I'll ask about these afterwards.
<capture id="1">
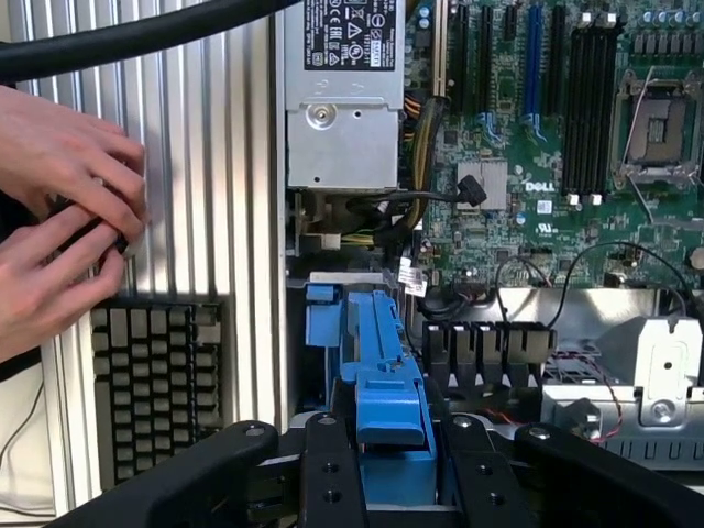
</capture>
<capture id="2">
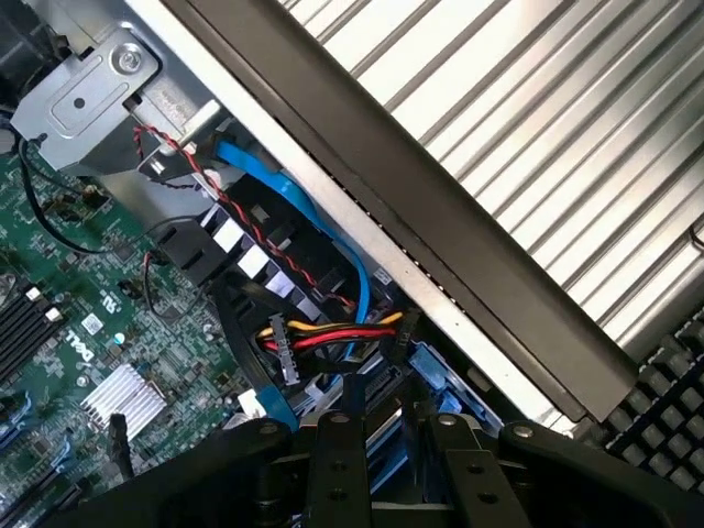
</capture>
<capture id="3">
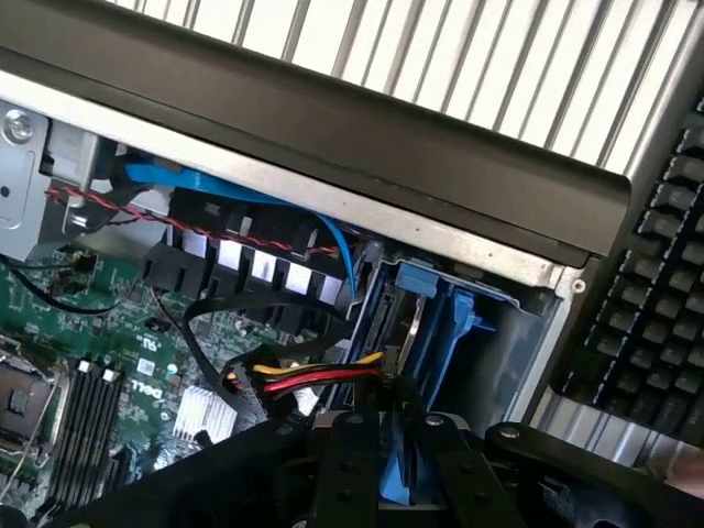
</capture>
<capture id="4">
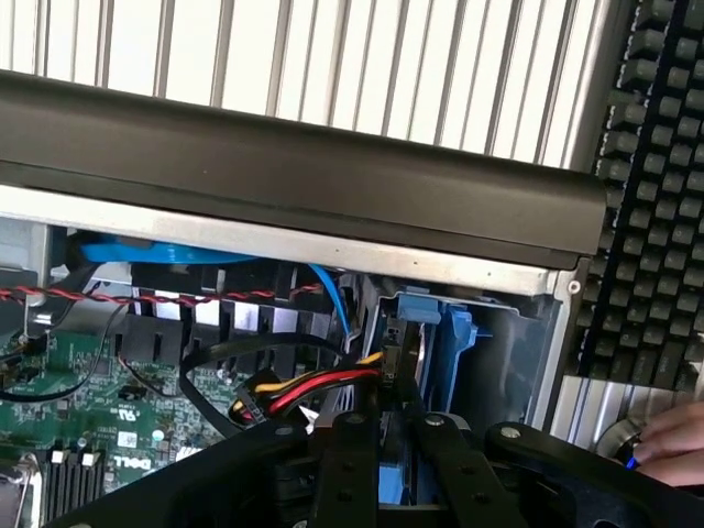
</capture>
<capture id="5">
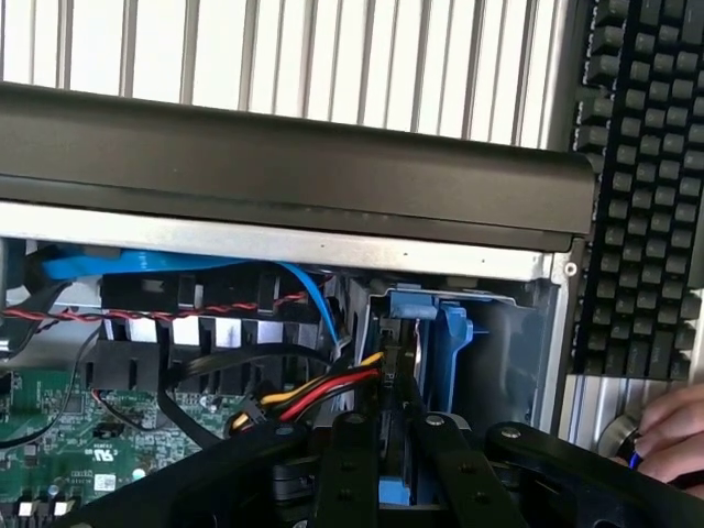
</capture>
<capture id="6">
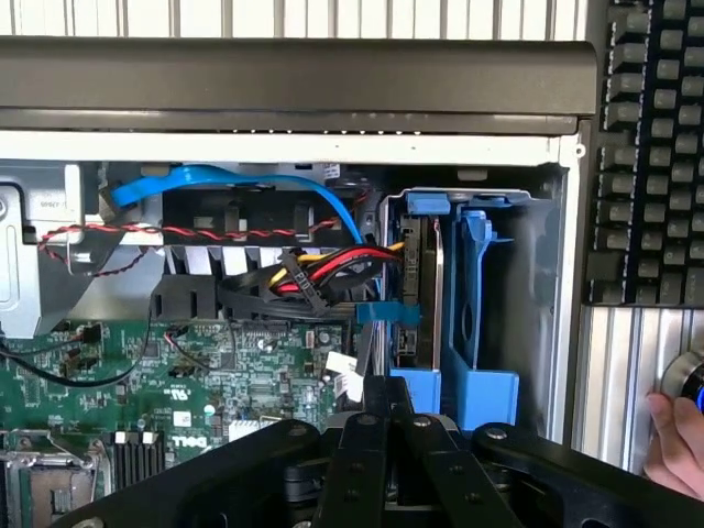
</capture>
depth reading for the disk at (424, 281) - 185mm
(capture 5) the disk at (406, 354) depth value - 171mm
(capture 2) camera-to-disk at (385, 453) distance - 221mm
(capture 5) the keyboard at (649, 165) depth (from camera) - 306mm
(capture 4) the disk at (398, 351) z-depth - 178mm
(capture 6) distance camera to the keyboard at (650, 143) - 298mm
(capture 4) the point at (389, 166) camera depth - 150mm
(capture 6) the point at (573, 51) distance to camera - 160mm
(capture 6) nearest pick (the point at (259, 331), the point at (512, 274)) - the point at (512, 274)
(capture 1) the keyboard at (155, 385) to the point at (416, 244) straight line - 278mm
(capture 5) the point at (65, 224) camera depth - 135mm
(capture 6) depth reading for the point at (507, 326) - 225mm
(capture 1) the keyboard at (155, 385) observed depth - 408mm
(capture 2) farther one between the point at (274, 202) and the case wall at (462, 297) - the point at (274, 202)
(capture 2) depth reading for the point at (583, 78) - 357mm
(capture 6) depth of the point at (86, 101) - 161mm
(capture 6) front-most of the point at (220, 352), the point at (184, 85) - the point at (184, 85)
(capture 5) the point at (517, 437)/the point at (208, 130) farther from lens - the point at (208, 130)
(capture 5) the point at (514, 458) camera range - 97mm
